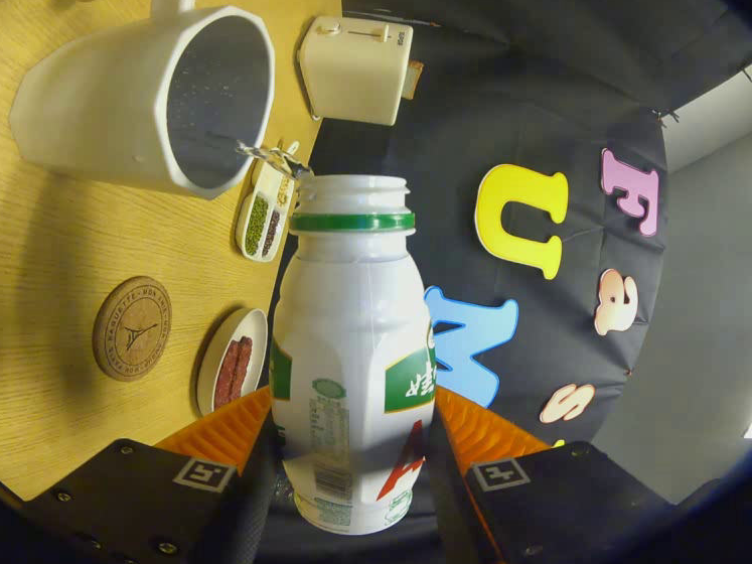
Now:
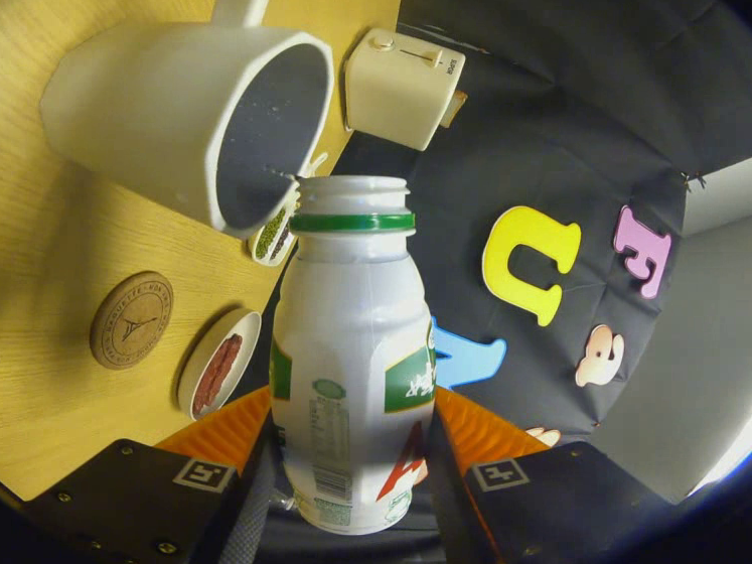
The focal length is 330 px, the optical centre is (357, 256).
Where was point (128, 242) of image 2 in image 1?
[114, 248]
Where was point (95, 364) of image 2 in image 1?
[104, 376]
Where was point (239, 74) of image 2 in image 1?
[173, 45]
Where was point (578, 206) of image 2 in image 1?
[558, 156]
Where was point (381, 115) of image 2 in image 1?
[343, 97]
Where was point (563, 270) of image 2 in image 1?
[557, 220]
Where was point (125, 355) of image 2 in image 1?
[132, 364]
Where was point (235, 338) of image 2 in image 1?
[244, 341]
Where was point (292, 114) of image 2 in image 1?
[239, 87]
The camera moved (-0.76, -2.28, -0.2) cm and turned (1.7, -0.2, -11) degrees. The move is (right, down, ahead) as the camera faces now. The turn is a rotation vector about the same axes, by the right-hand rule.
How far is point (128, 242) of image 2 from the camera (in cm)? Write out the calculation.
Match in image 1: (114, 248)
Lens distortion: too large to triangulate
Depth by eye ~ 19.4 cm
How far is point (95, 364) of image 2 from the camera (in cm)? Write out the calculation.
Match in image 1: (104, 376)
Lens distortion: too large to triangulate
Depth by eye ~ 18.4 cm
